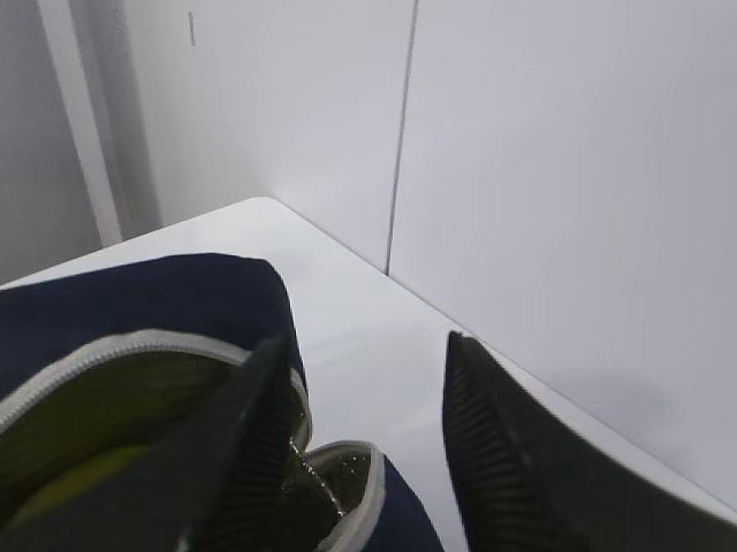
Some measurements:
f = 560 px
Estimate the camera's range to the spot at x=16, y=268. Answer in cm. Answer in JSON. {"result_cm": 99.2}
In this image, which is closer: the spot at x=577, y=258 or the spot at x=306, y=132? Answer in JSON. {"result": "spot at x=577, y=258"}
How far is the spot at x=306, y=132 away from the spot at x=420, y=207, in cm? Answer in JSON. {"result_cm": 17.6}
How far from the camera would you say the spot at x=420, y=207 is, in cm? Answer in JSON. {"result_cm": 56.8}
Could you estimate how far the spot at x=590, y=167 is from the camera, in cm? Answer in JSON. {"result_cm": 42.1}
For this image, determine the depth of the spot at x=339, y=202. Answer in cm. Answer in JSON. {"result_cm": 66.5}
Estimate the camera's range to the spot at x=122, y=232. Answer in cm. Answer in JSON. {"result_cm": 113.8}
